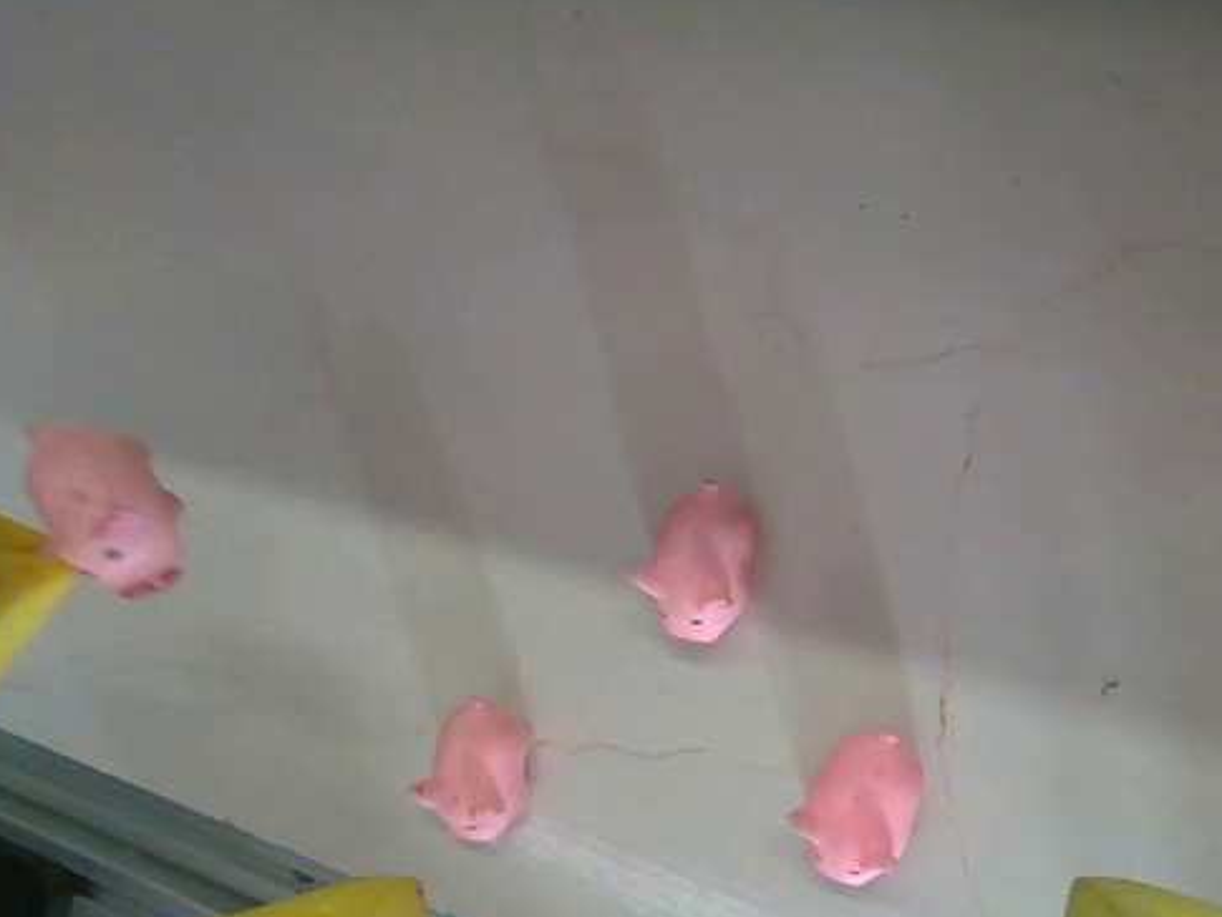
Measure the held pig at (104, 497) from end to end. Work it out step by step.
Actual size ≈ 4.0 cm
Edges: (104, 432), (104, 585)
Size in the image = 585 − 432 = 153 px
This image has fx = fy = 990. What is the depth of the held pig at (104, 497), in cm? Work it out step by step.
Distance from the camera = focal length × actual size ÷ size in the image = 990 × 4.0 ÷ 153 = 25.9 cm
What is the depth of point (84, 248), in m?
0.415
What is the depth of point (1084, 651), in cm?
28.4
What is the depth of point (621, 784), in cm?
32.9
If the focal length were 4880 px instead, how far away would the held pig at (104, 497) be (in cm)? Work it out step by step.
Distance from the camera = focal length × actual size ÷ size in the image = 4880 × 4.0 ÷ 153 = 127.6 cm
